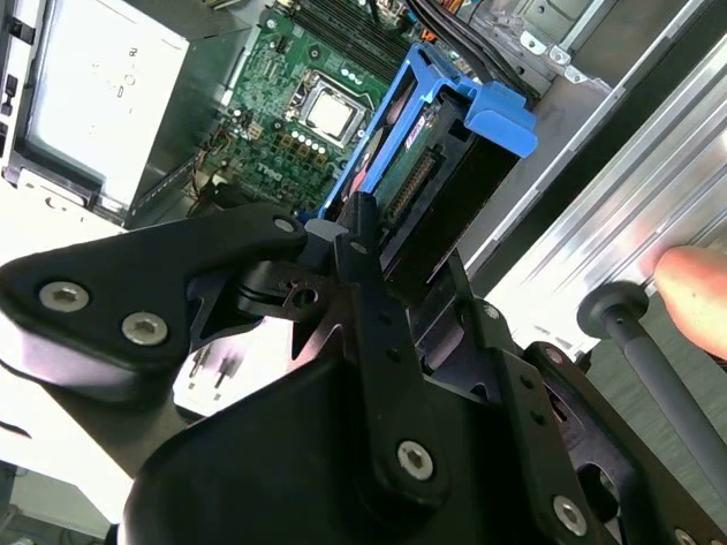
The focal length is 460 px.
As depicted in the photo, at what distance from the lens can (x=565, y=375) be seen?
11.5 cm

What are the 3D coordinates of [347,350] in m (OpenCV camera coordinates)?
(-0.003, 0.015, 0.085)

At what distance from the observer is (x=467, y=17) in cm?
33.9

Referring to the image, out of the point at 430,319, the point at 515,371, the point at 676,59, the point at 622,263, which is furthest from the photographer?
the point at 622,263

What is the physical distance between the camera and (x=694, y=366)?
1.742 meters

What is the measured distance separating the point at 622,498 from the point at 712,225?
51.9 cm

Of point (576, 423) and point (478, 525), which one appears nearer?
point (478, 525)

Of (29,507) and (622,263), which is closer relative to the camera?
(622,263)

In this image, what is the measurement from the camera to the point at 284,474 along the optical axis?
6.3cm

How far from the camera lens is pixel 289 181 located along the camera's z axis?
0.464 metres

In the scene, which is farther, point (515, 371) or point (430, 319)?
point (430, 319)

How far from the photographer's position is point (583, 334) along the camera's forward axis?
1.867 feet

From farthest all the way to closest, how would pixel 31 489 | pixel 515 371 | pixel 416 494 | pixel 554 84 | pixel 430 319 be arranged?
pixel 31 489
pixel 554 84
pixel 430 319
pixel 515 371
pixel 416 494

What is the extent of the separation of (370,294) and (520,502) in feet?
0.154

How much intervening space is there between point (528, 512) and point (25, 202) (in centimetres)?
37.5

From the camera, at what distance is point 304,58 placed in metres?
0.403

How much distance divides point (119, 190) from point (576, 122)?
0.322 m

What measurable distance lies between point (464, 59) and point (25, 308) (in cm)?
33.9

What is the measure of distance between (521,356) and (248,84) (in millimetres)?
385

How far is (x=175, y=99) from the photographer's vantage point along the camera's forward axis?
30.3 cm

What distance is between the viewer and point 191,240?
9.3 cm

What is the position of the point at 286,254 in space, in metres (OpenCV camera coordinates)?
(-0.019, -0.004, 0.110)

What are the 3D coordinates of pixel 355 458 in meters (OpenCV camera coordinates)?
(-0.001, 0.028, 0.068)
